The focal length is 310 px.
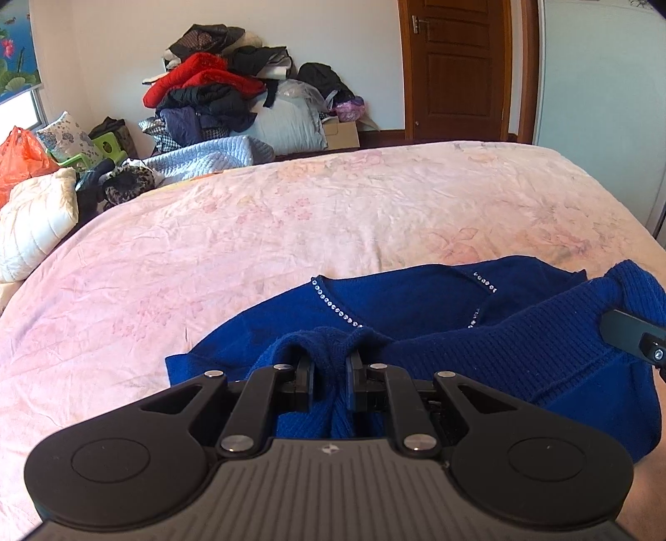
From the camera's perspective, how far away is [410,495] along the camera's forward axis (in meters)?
0.043

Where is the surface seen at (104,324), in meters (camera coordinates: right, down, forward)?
(-0.307, 0.067, 0.343)

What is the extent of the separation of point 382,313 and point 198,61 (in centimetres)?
165.4

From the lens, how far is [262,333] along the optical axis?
0.305 m

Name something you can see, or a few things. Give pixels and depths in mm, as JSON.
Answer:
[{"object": "bed", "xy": [291, 217], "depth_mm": 474}, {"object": "sweater", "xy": [416, 304], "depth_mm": 314}]

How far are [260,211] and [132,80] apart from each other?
2431mm

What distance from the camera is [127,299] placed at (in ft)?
1.226

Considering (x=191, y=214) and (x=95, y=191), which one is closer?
(x=191, y=214)

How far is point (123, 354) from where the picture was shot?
1.004ft

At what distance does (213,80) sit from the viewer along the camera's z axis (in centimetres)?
132.1

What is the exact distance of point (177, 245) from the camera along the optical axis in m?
0.457

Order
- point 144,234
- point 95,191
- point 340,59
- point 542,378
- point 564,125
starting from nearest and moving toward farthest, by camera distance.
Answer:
point 542,378
point 144,234
point 95,191
point 564,125
point 340,59

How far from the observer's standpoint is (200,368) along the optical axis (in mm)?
263

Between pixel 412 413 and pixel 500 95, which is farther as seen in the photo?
pixel 500 95

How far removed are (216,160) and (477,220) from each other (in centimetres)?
70.4

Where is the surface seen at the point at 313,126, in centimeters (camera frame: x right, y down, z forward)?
(-9.2, -89.9, 172.8)

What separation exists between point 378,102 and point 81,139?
7.271 feet

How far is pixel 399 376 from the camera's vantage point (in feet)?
0.317
